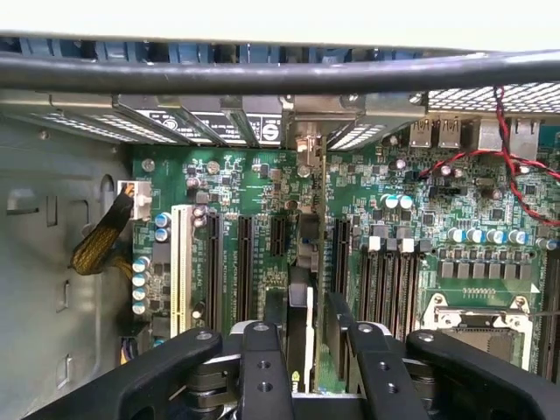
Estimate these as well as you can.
**How far apart are the spot at 60,275 and the spot at 228,364 in real space, point to point? (in cm)**
11.6 centimeters

**Where in the image can you see a flat green motherboard?**
255,184

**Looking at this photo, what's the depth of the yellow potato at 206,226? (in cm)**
Yellow potato not found

